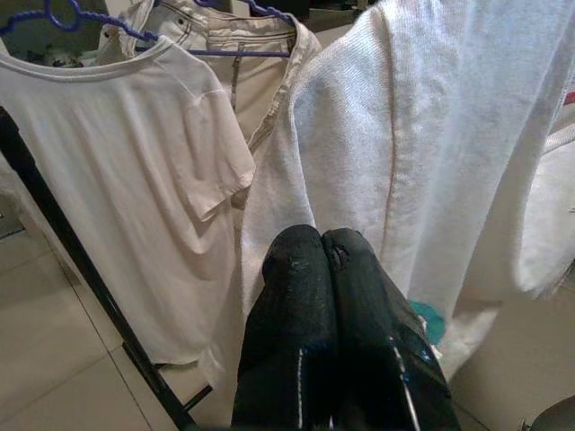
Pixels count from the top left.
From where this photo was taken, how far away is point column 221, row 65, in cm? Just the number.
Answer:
59.4
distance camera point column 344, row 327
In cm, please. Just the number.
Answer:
6.2
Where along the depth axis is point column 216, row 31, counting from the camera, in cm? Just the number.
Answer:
55.4
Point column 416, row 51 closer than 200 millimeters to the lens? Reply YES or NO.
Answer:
YES.
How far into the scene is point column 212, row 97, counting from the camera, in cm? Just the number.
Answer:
46.6
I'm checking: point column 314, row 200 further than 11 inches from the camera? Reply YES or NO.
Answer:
NO.
